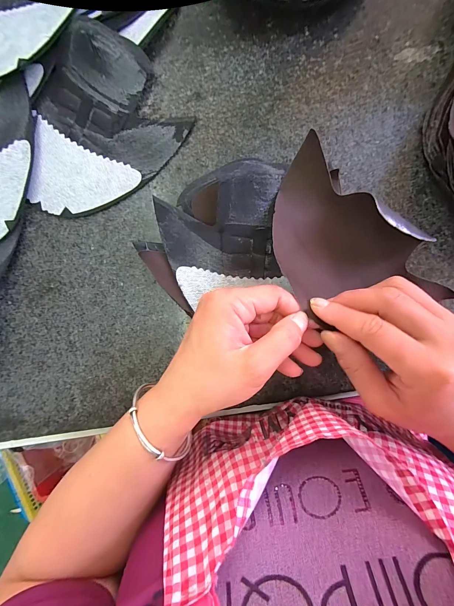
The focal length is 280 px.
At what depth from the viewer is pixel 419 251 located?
26.9 cm

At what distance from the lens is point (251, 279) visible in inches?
10.58

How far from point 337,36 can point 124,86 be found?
0.203m

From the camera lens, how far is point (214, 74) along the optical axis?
0.870 ft

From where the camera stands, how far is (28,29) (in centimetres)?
25.3

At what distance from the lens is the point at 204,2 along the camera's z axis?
258 mm

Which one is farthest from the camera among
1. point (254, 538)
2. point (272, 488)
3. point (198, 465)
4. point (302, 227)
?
point (302, 227)

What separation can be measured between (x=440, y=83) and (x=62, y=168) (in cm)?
36.4

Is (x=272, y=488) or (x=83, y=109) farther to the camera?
(x=83, y=109)

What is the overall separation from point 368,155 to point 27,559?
447 mm

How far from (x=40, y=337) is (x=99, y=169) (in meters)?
0.185

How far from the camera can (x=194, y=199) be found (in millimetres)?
256

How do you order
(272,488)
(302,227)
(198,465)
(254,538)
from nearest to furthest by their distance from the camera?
(254,538) → (272,488) → (198,465) → (302,227)

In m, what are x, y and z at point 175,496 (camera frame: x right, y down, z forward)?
(-0.039, 0.149, 0.215)

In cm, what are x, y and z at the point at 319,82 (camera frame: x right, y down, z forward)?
(8.7, -20.6, 26.1)

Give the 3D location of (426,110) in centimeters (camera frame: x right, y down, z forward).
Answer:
(18.3, -17.7, 25.7)

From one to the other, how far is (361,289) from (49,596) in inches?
12.34

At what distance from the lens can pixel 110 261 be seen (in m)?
0.286

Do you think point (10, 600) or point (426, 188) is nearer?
point (10, 600)

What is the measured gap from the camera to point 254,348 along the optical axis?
7.41 inches

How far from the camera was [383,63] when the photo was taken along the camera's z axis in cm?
25.6

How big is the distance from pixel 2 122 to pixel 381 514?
0.449 metres

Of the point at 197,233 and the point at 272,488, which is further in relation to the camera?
the point at 197,233
